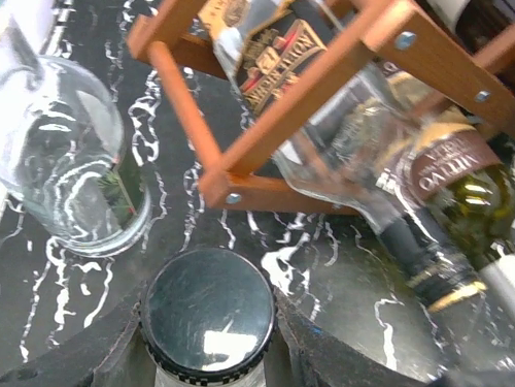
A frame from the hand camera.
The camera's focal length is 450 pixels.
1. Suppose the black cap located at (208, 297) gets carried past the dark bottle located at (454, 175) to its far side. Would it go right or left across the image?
Right
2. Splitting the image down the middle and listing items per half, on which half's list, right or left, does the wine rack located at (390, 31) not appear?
Left
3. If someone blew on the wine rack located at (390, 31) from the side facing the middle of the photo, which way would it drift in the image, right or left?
Right
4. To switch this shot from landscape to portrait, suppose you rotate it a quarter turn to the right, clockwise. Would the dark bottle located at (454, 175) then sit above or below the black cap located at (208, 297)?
Below
